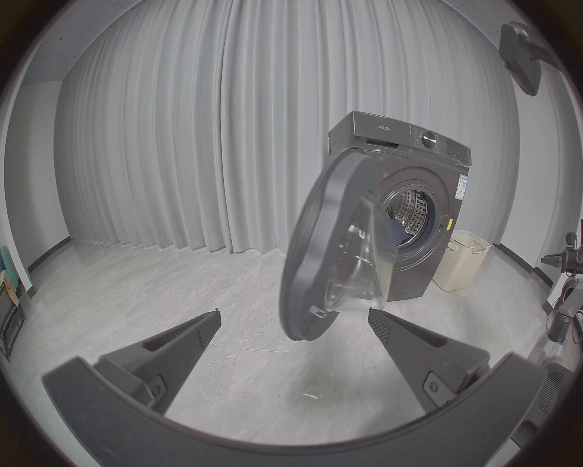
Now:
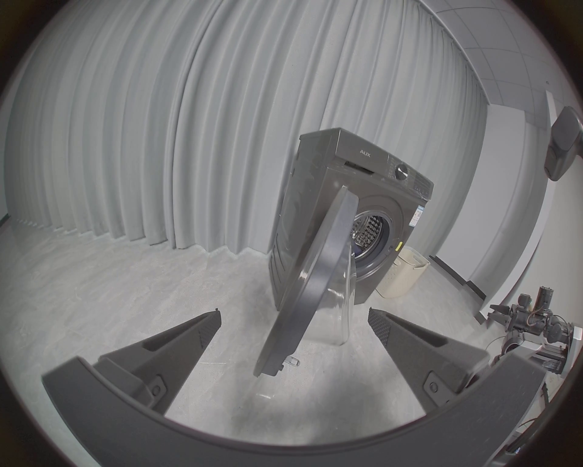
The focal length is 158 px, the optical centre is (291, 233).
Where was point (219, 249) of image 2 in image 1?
[272, 251]
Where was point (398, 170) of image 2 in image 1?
[424, 138]
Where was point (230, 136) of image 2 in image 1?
[268, 147]
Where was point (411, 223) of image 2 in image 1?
[457, 196]
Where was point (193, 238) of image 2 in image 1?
[248, 243]
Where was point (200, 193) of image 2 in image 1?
[250, 201]
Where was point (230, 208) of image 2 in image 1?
[278, 212]
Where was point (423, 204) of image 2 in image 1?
[464, 172]
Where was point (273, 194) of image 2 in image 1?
hidden
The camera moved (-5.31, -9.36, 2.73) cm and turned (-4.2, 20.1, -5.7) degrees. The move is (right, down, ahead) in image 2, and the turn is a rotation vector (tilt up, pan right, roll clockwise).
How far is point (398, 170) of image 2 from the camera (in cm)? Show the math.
Match in image 1: (424, 138)
Lens distortion: too large to triangulate
Depth: about 47.9 cm
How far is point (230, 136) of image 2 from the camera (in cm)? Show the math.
Match in image 1: (268, 147)
Lens distortion: too large to triangulate
Depth: about 76.1 cm
